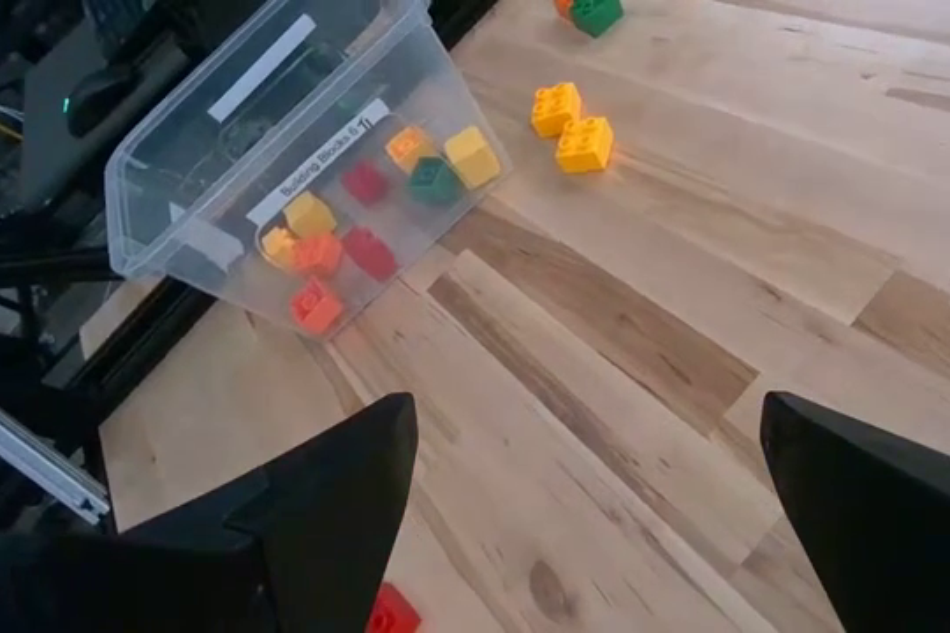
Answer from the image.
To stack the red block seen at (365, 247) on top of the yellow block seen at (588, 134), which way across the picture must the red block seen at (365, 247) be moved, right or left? Right.
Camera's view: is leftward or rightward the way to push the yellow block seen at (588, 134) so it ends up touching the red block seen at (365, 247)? Leftward.
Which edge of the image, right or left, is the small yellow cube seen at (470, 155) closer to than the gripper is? Left.
